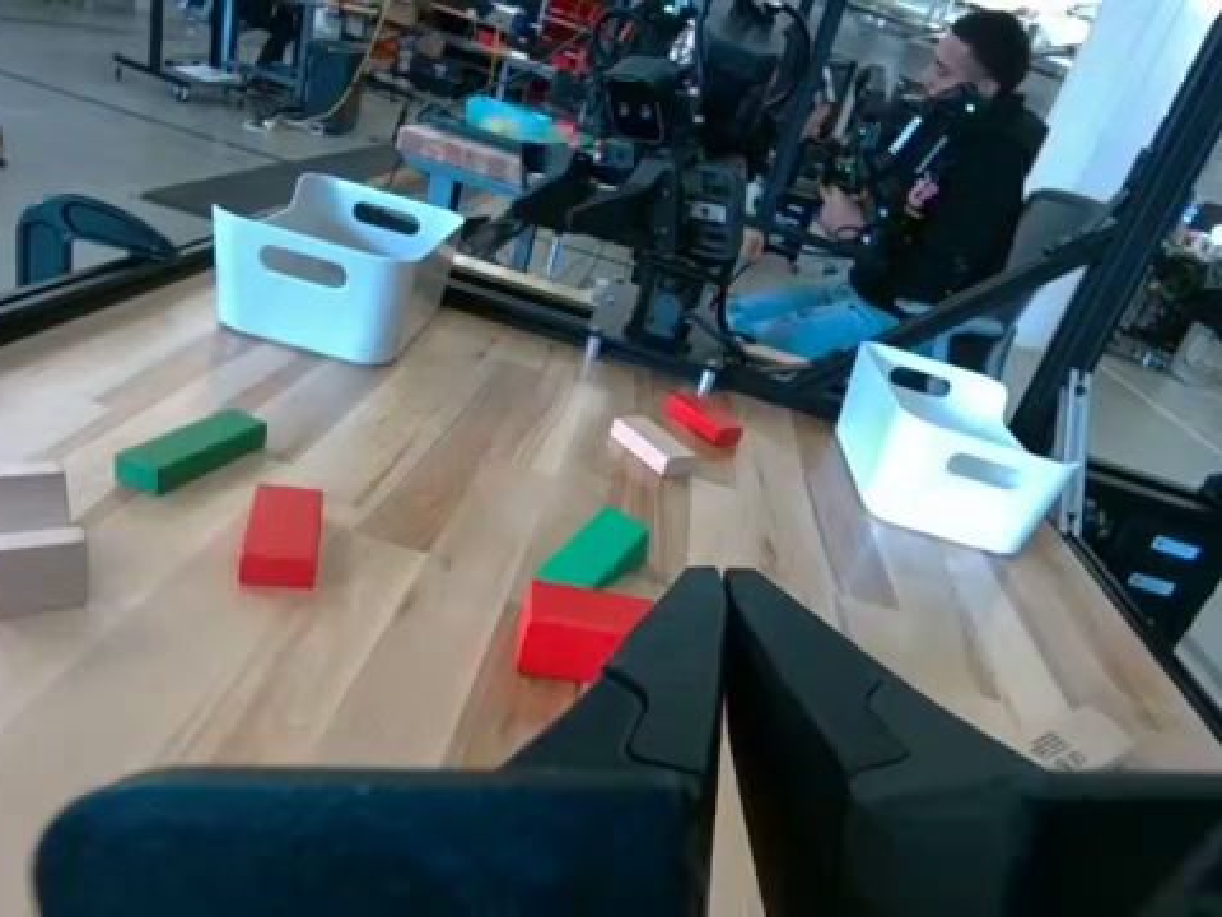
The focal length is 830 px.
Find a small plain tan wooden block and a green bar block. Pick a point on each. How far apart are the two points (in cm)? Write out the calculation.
Small plain tan wooden block: pixel (645, 441), depth ≈ 57.8 cm
Green bar block: pixel (164, 462), depth ≈ 39.2 cm
Offset across the image ≈ 22.8 cm
Depth offset = 57.8 - 39.2 = 18.6 cm
Straight-line distance = √(offset across the image² + depth offset²) = √(22.8² + 18.6²) = 29.4 cm
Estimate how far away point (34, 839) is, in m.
0.237
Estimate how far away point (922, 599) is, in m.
0.514
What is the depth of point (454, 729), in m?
0.317
